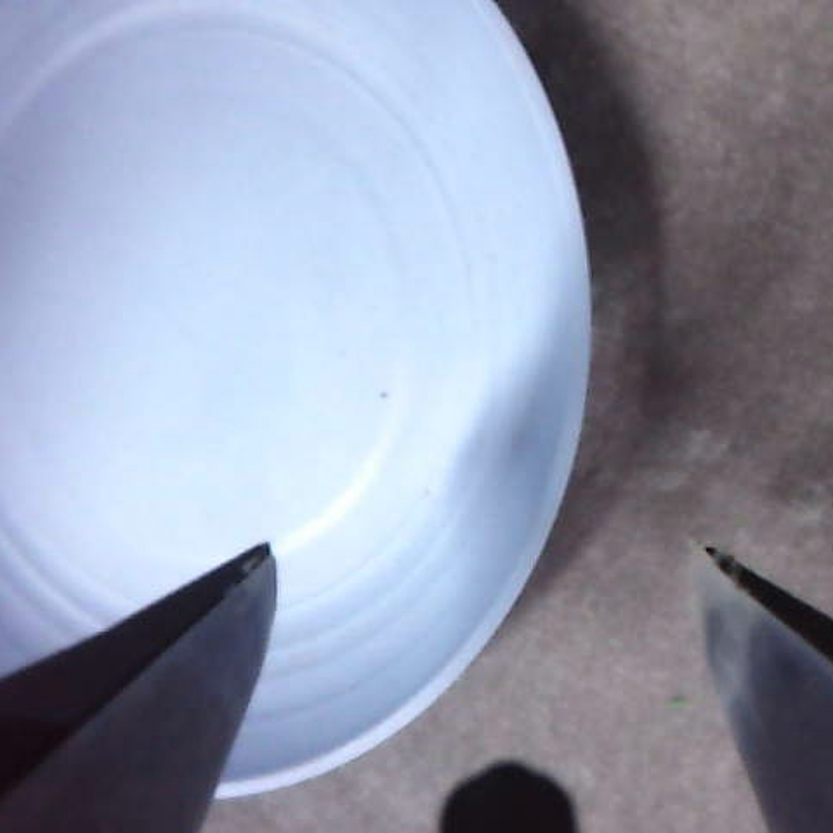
### State whether the blue plate near (190,346) appears left or right of the gripper.
Left

### Need depth of the blue plate near (190,346) from the camera. (in inches) Roughly is fine.
7 in

